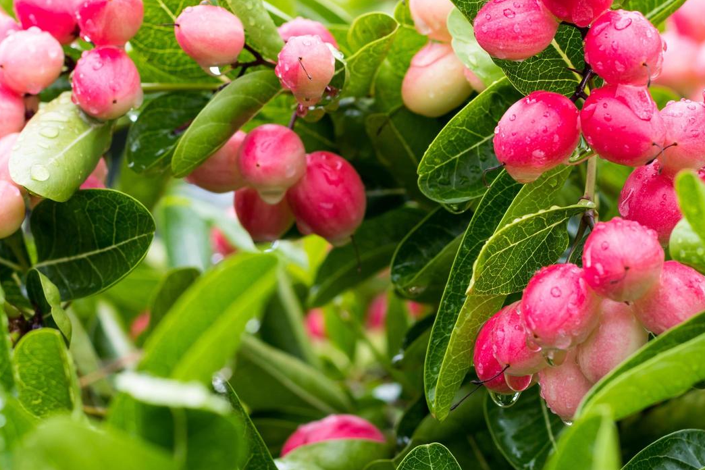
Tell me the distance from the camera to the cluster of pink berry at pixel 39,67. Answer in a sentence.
The distance from the camera to the cluster of pink berry at pixel 39,67 is 307 millimeters.
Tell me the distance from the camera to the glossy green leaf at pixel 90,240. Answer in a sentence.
The distance from the camera to the glossy green leaf at pixel 90,240 is 308 millimeters.
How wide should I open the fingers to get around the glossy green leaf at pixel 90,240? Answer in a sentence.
The real-world width of the glossy green leaf at pixel 90,240 is close to 22 millimeters.
